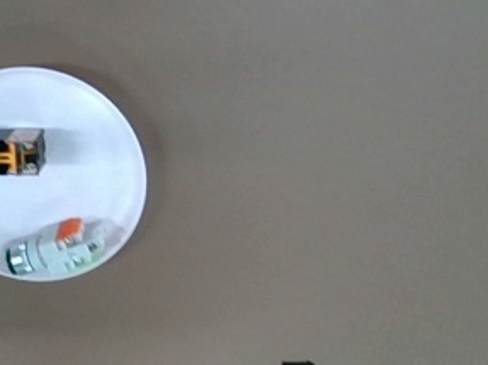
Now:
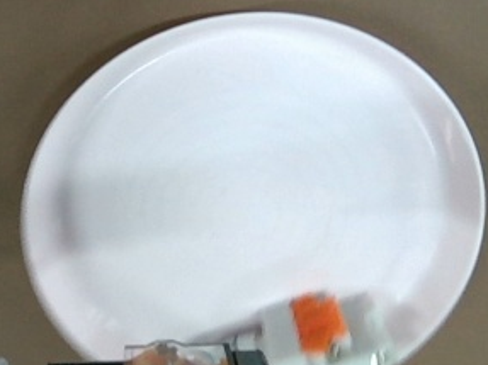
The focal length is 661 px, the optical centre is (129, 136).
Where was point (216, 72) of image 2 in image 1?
[21, 96]
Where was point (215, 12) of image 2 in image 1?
[22, 67]
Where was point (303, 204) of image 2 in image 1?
[66, 169]
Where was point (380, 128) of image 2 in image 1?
[101, 131]
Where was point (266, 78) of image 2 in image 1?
[45, 102]
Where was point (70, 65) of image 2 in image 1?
out of view
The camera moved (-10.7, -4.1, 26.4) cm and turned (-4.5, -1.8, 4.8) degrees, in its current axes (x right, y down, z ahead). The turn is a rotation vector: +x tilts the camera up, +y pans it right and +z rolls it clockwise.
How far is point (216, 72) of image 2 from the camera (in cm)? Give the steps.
Match in image 1: (21, 96)
Lens distortion: small
Corrected for the turn = (21, 96) rotated by (4.5, 1.8, -4.8) degrees = (36, 52)
Parallax in x = 36 - 216 = -180 px
Pixels from centre = 36 - 129 = -93 px
Depth = (focal length × move right - pixels from centre × move ahead) / parallax = (661 × (-10.7) - (-93) × 26.4) / (-180) = (-7072.7 - (-2455.2)) / (-180) = -4617.5 / (-180) = 25.7 cm
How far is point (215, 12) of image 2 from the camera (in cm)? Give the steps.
Match in image 1: (22, 67)
Lens distortion: small
Corrected for the turn = (22, 67) rotated by (4.5, 1.8, -4.8) degrees = (35, 23)
Parallax in x = 35 - 215 = -180 px
Pixels from centre = 35 - 129 = -94 px
Depth = (focal length × move right - pixels from centre × move ahead) / parallax = (661 × (-10.7) - (-94) × 26.4) / (-180) = (-7072.7 - (-2481.6)) / (-180) = -4591.1 / (-180) = 25.5 cm
